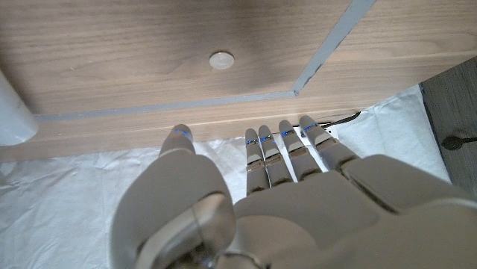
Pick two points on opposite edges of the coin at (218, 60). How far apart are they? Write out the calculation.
Actual size ≈ 2.4 cm
Opposite edges: (209, 60), (234, 60)
Size in the image = 234 - 209 = 25 px
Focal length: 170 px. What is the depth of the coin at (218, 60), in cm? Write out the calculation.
Depth = focal length * actual size / size in the image = 170 * 2.4 / 25 = 16.3 cm
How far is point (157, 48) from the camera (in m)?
0.136
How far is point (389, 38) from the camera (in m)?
0.157
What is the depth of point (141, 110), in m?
0.249
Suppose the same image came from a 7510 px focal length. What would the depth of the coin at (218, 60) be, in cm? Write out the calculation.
Depth = focal length * actual size / size in the image = 7510 * 2.4 / 25 = 721.0 cm
